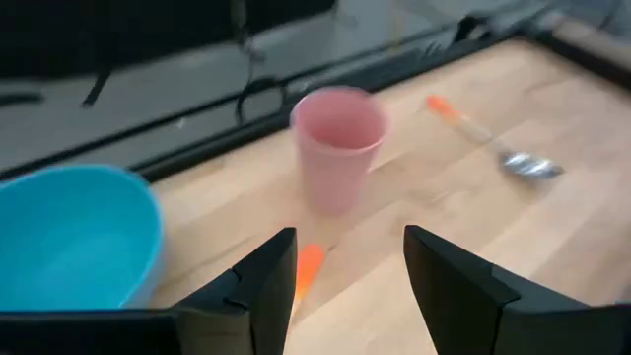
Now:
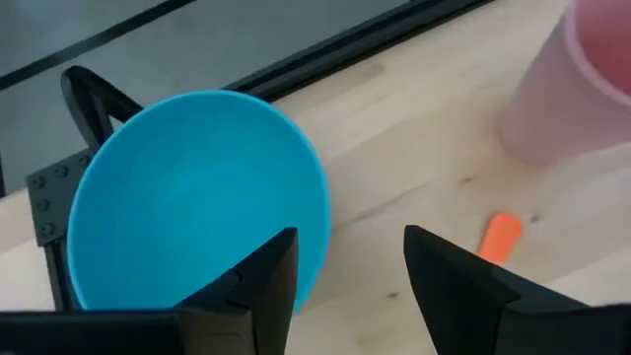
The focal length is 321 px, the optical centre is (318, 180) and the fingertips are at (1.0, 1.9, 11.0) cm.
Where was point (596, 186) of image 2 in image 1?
[367, 223]
